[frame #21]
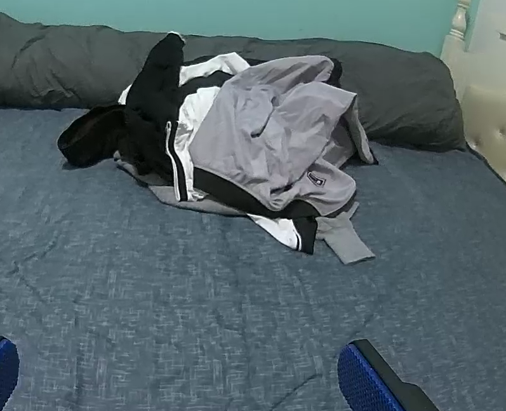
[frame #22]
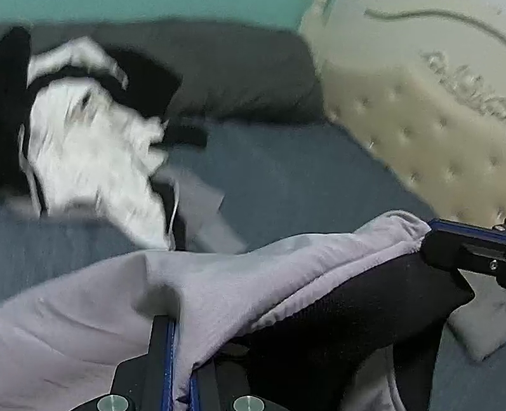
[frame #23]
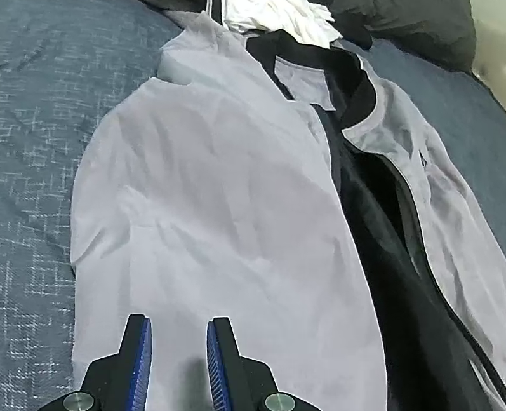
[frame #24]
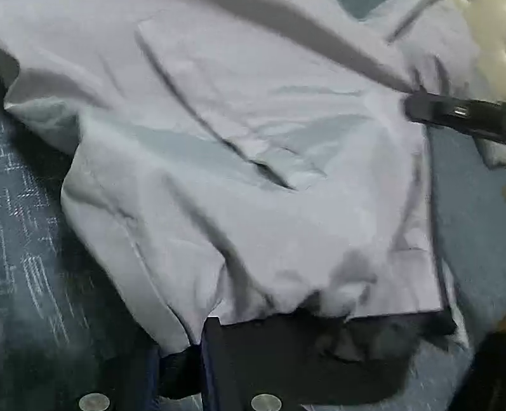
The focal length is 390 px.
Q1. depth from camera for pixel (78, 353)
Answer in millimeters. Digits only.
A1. 181

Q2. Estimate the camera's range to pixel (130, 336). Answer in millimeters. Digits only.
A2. 201

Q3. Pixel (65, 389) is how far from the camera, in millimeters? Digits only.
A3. 167

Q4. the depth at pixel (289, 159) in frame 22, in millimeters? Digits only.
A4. 1091

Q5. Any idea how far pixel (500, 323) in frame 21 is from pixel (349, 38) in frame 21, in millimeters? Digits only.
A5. 1056

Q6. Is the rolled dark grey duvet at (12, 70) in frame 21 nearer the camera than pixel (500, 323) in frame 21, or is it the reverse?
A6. pixel (500, 323) in frame 21

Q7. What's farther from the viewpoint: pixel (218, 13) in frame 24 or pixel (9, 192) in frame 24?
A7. pixel (218, 13) in frame 24

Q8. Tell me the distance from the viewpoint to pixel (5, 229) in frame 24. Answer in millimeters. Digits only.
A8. 185

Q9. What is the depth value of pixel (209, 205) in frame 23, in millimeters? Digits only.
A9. 216

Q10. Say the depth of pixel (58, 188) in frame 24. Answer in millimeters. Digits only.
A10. 214

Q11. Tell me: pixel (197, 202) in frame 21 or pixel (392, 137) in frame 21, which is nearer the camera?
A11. pixel (197, 202) in frame 21

